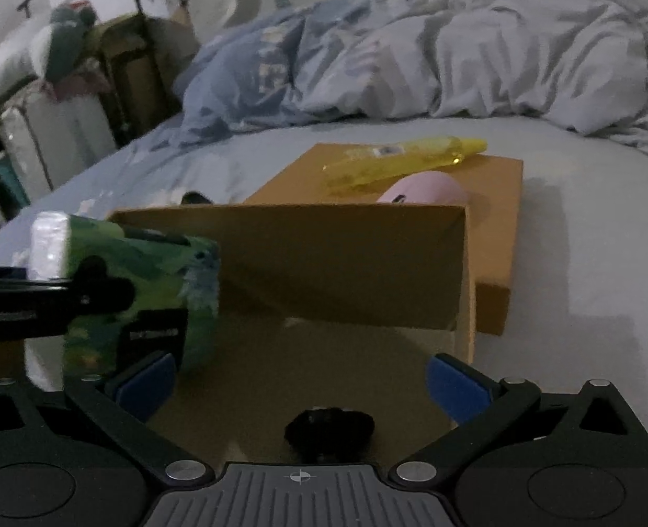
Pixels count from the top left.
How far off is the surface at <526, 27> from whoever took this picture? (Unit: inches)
24.7
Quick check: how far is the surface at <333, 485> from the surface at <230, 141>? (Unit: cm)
84.2
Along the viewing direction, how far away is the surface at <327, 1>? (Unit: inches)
41.8
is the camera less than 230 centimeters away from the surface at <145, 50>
Yes
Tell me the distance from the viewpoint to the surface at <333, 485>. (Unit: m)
0.054
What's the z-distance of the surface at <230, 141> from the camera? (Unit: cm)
81.4
